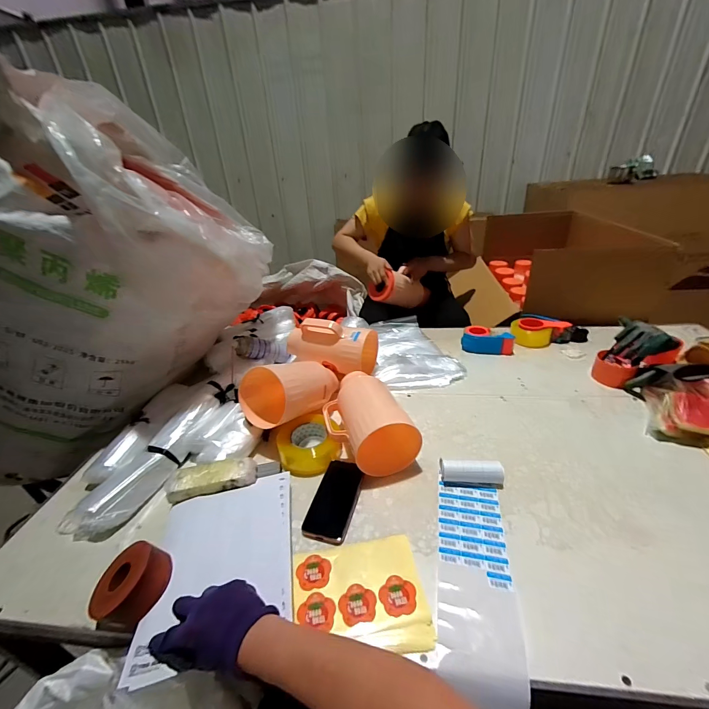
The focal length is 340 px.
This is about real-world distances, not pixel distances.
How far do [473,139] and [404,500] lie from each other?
8.468 ft

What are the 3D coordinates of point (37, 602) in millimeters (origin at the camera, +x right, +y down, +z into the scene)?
(-502, 393, 531)

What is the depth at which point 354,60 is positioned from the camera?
2.261 meters

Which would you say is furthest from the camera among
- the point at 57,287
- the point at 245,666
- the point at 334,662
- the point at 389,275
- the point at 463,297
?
the point at 463,297

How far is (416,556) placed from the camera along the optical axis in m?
0.544

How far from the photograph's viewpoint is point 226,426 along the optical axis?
0.762 m

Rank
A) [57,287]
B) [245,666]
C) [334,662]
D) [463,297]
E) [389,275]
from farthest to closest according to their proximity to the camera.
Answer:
[463,297]
[389,275]
[57,287]
[245,666]
[334,662]

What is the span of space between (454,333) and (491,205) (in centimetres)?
190.8

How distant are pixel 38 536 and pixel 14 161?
694 mm

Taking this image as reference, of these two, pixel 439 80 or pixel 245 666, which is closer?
pixel 245 666

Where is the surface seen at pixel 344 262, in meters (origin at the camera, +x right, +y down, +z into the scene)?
(-0.066, -0.607, 2.245)

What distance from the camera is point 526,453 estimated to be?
0.708m

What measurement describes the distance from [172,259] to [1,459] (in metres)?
0.793

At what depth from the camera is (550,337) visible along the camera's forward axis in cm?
108.4

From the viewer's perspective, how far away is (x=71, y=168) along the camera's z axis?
0.582 meters

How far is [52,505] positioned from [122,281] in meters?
0.455

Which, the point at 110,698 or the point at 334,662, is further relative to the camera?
the point at 110,698

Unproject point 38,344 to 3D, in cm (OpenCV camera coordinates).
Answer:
(-66.0, -1.9, 70.3)

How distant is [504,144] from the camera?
7.818ft

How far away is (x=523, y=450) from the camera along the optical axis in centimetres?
71.3

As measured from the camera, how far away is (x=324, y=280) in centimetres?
208.4

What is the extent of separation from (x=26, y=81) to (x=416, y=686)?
3.601ft

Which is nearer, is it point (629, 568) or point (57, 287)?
point (629, 568)
